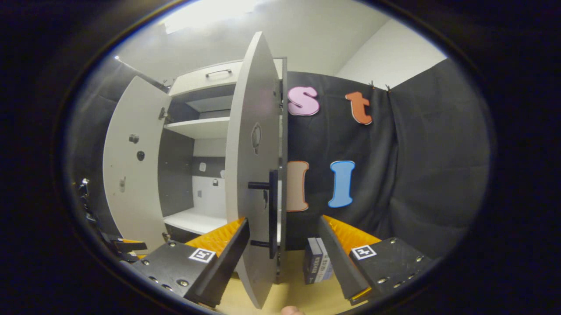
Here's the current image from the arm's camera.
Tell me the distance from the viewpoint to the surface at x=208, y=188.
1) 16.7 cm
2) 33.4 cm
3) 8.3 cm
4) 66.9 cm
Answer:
4) 66.9 cm
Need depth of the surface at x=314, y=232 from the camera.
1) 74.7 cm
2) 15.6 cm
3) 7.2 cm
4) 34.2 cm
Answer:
1) 74.7 cm
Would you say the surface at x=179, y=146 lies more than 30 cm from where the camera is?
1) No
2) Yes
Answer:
2) Yes
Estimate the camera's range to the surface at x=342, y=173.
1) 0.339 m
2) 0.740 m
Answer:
2) 0.740 m
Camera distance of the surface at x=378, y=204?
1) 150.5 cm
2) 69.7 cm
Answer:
2) 69.7 cm
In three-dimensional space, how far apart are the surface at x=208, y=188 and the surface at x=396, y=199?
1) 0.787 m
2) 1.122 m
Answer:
2) 1.122 m
